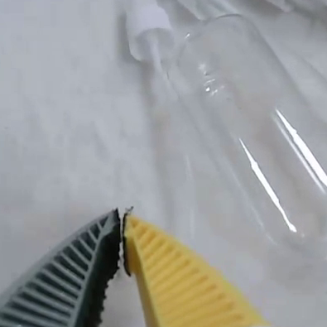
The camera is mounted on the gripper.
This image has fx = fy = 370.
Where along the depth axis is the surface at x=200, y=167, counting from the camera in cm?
Looks like 16.8 centimetres.
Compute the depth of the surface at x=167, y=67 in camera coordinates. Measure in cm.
Approximately 19.0 centimetres.
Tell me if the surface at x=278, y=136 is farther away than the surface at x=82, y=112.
Nope
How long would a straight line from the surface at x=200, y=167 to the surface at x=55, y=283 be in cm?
About 9.0 centimetres apart.
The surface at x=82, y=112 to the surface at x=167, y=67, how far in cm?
Around 5.0 centimetres.
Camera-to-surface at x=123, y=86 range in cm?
Estimated at 19.4 centimetres.
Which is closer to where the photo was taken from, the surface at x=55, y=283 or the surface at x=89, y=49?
Looks like the surface at x=55, y=283.
